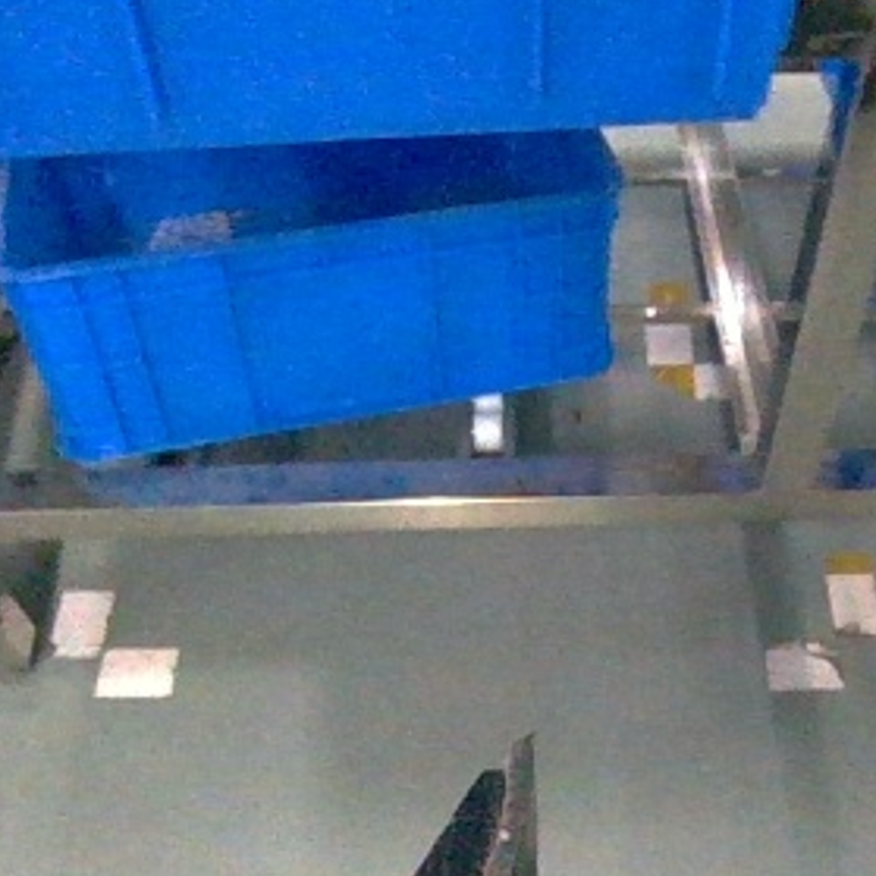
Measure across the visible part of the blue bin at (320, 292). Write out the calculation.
True size ≈ 39.8 cm
Endpoints: (17, 313), (606, 274)
Size in the image = sqrt((606 - 17)^2 + (313 - 274)^2) = 590 px
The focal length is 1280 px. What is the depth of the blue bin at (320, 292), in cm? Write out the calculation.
Depth = focal length * true size / size in the image = 1280 * 39.8 / 590 = 86.3 cm
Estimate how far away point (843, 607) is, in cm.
118.5
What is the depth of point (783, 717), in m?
1.12
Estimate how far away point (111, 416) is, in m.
0.90
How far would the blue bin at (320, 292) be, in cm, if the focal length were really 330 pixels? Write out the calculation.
Depth = focal length * true size / size in the image = 330 * 39.8 / 590 = 22.3 cm
